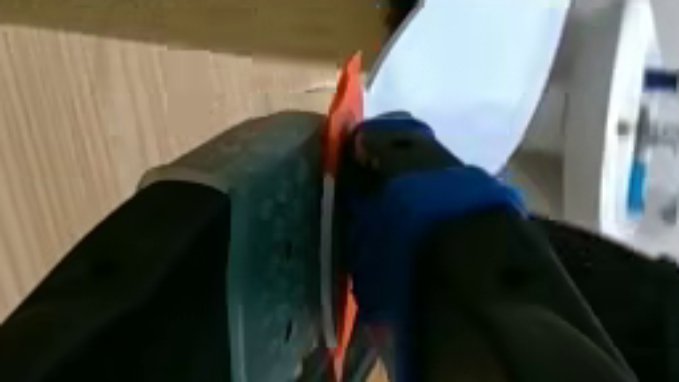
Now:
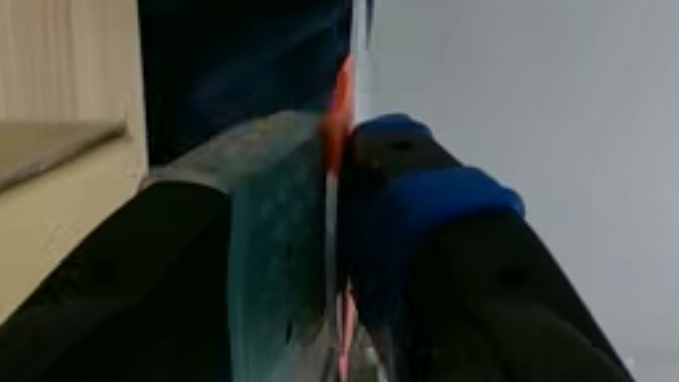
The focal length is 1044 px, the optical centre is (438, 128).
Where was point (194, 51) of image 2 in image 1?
out of view
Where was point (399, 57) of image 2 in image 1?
out of view
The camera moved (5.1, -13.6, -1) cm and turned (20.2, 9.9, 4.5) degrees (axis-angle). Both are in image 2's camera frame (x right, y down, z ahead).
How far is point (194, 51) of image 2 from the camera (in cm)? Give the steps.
In image 1: out of view, so can't triangulate
Estimated depth ≈ 57.9 cm
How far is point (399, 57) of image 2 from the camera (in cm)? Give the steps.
In image 1: out of view, so can't triangulate
Estimated depth ≈ 153.8 cm
